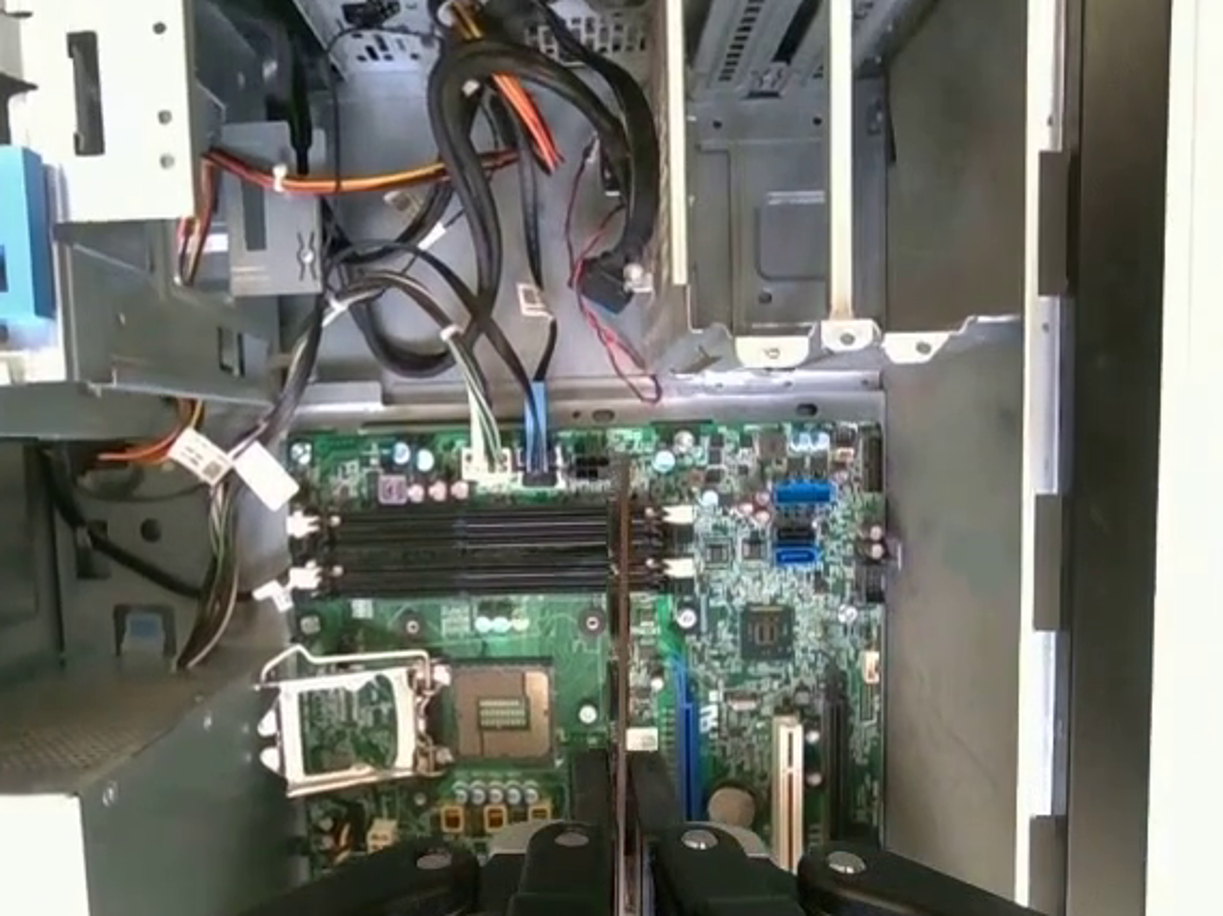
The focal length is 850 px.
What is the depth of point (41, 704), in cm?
29.9
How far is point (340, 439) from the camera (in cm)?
35.0
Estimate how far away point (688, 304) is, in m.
0.213
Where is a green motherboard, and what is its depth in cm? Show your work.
Location: (768, 637)
Opposite edges: (311, 651), (883, 635)
Size in the image = sqrt((883 - 311)^2 + (651 - 635)^2) = 572 px
Real size: about 23.7 cm
Depth = focal length * real size / size in the image = 850 * 23.7 / 572 = 35.2 cm
